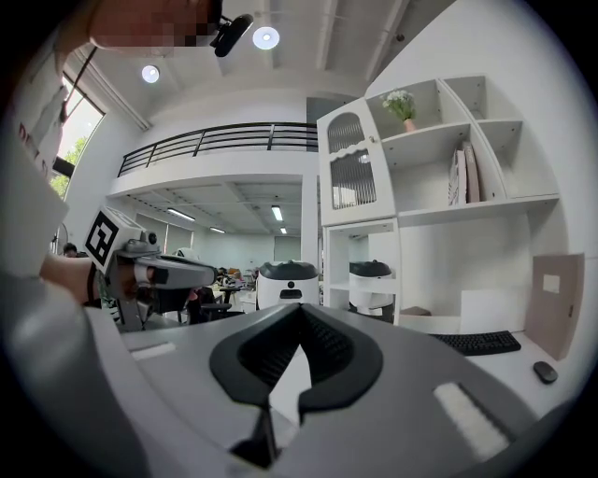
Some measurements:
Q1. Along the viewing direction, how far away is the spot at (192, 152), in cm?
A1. 227.5 centimeters.

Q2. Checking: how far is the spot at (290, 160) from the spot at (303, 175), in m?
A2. 0.332 meters.

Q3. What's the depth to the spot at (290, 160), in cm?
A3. 202.4 centimeters.

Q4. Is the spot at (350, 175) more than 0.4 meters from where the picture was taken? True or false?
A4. True.

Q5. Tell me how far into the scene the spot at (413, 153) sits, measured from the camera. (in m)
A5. 0.469 meters.

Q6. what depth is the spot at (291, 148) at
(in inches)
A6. 89.5 inches.

